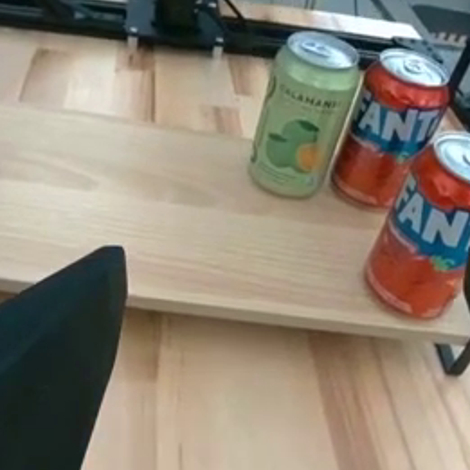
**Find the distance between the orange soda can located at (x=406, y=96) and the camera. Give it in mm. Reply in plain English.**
From the viewpoint of this photo, the orange soda can located at (x=406, y=96) is 424 mm away.

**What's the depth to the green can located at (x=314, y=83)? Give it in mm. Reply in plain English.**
The distance between the lens and the green can located at (x=314, y=83) is 412 mm.

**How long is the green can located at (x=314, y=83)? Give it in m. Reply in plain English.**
Along its longest axis, the green can located at (x=314, y=83) measures 0.129 m.

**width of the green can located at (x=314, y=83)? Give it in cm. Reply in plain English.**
The real width of the green can located at (x=314, y=83) is roughly 6.2 cm.

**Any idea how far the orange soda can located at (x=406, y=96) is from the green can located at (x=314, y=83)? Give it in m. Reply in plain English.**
A string stretched from the orange soda can located at (x=406, y=96) to the green can located at (x=314, y=83) would measure 0.070 m.

